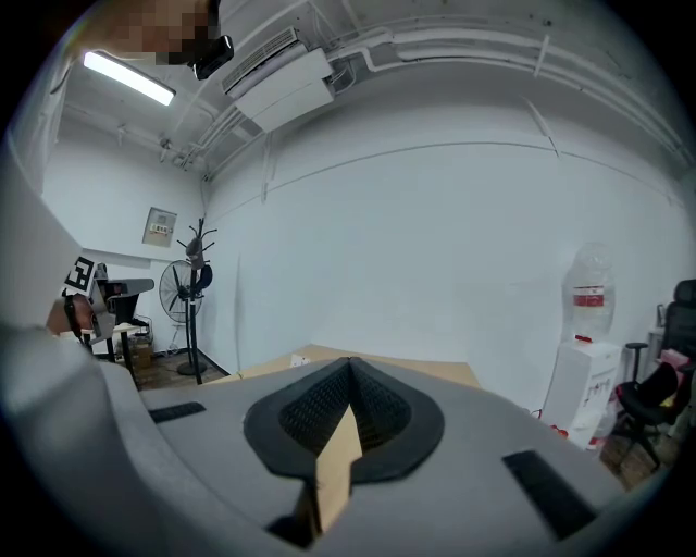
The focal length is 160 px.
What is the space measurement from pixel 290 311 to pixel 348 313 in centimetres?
49.3

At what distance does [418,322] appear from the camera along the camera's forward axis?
33.92 inches

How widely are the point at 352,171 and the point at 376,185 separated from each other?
25.2cm

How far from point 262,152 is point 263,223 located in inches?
45.78

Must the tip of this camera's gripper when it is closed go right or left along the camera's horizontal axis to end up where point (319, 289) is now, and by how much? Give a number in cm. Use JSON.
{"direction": "left", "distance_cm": 20.5}

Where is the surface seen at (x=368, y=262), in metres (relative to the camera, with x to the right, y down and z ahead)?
(0.116, -0.081, 1.013)

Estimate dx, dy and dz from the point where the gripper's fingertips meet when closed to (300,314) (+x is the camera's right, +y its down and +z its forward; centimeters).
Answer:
(-35.8, 24.1, 108.0)

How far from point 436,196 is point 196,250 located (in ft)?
6.148

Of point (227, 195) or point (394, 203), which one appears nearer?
point (394, 203)

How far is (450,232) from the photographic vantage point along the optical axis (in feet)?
2.732

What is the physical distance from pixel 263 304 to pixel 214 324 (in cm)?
114.8

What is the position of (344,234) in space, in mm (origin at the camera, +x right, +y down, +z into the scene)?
(-36, -281, 1099)

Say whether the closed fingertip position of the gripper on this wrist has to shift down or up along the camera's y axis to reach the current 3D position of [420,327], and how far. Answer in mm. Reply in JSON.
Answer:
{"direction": "down", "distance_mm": 239}

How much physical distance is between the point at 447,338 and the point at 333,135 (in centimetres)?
185.2

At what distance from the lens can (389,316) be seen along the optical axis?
92.9 centimetres

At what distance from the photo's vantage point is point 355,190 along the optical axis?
43.30 inches

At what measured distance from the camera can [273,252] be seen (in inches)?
53.79

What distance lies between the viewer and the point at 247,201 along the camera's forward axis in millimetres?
1664

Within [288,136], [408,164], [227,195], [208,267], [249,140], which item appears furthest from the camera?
[227,195]

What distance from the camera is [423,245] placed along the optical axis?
2.915 ft

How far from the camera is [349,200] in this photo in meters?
1.108

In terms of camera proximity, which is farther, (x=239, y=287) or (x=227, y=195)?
(x=227, y=195)

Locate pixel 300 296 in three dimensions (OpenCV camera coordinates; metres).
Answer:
(-0.366, 0.155, 1.200)

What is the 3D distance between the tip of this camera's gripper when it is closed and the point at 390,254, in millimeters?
910

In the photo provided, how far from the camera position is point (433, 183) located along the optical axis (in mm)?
887

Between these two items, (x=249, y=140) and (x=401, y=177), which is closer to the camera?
(x=401, y=177)

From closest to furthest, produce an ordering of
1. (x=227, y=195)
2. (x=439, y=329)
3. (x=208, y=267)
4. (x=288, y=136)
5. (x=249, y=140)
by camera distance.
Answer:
(x=439, y=329), (x=208, y=267), (x=288, y=136), (x=249, y=140), (x=227, y=195)
